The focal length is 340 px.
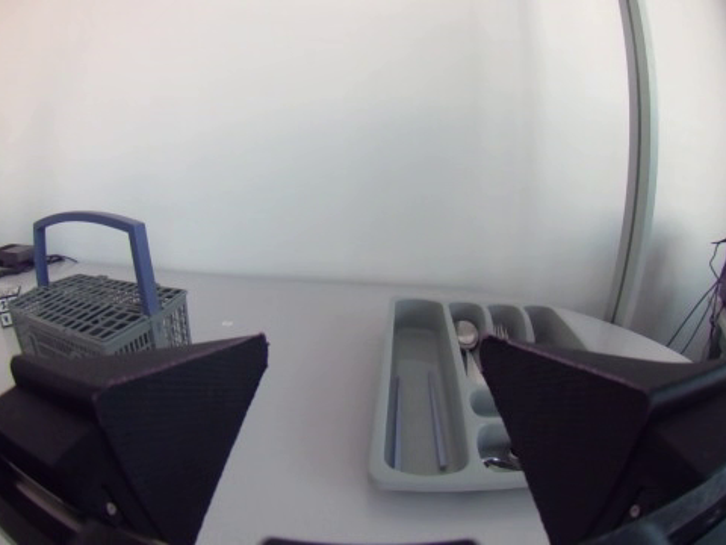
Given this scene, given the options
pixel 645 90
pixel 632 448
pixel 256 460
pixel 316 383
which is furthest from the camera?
pixel 645 90

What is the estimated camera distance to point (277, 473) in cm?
26.4

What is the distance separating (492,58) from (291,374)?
2.630 feet

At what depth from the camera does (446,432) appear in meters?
0.32

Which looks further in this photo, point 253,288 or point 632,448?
point 253,288

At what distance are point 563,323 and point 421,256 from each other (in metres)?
0.40

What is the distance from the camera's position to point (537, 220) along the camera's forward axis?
778mm

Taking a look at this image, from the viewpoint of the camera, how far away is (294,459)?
0.28 meters

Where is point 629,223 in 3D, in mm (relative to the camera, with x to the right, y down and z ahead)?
(554, -95, 553)

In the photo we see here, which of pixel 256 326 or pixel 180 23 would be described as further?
pixel 180 23

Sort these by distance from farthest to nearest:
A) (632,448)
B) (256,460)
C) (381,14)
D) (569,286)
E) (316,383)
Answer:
(569,286) > (381,14) > (316,383) > (256,460) > (632,448)

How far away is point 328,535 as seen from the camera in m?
0.20

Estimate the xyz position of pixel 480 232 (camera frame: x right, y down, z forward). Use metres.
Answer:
(0.282, -0.095, 0.791)

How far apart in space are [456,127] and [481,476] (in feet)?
2.34

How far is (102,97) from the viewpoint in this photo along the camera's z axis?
2.307ft

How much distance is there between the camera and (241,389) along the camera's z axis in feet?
0.27

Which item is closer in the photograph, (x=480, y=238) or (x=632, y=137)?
(x=632, y=137)

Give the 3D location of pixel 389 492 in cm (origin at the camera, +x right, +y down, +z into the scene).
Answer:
(2.0, 18.8, 25.0)

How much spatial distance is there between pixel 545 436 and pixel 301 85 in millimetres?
818

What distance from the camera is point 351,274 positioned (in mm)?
826

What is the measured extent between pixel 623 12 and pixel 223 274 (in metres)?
1.15

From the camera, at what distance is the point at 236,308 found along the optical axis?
62.8 cm

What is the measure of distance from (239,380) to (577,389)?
0.252ft
